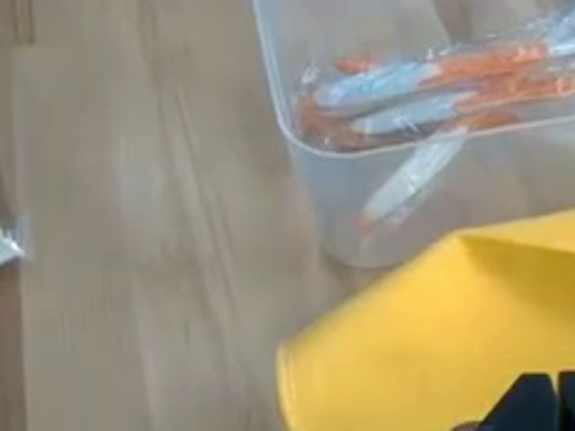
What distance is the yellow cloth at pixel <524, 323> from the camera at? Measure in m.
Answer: about 0.31 meters
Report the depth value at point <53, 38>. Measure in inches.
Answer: about 19 inches
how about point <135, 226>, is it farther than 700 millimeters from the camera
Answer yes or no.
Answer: no
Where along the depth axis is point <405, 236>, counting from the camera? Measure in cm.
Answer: about 35 centimeters
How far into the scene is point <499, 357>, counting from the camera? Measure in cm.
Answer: about 30 centimeters
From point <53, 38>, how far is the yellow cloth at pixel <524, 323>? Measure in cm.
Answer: about 30 centimeters
